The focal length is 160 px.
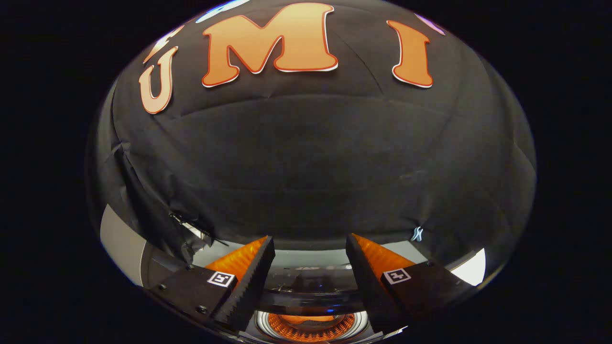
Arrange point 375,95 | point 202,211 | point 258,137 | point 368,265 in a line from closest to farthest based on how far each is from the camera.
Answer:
point 368,265 < point 375,95 < point 258,137 < point 202,211

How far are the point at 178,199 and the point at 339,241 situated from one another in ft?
3.392

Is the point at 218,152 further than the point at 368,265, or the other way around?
the point at 218,152

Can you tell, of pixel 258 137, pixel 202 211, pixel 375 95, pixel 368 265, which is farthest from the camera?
pixel 202 211

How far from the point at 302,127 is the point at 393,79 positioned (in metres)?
0.301

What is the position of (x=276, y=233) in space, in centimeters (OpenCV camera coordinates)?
(-19.7, 36.3, 84.0)

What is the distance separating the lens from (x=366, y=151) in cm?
44.8

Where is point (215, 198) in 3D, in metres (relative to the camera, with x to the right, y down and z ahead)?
(-0.453, 0.112, 0.647)

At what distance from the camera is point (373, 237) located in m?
0.895

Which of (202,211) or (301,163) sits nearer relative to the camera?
(301,163)

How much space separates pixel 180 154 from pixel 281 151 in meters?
0.432

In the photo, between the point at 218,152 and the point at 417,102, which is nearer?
the point at 417,102

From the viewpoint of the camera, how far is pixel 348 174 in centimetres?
51.0

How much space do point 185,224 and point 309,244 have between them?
2.863 ft

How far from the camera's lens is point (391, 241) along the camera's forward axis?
93.9 centimetres

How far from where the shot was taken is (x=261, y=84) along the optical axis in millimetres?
303

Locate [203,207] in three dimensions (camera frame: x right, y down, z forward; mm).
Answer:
(-599, 184, 724)

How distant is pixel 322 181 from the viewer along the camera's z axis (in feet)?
1.742

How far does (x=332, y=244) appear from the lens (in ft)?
2.901

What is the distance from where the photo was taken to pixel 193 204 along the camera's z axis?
0.722 meters

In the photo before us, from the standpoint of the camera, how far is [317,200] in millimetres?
604

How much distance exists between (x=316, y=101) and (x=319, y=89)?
38 mm

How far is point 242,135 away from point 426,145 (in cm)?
60.5
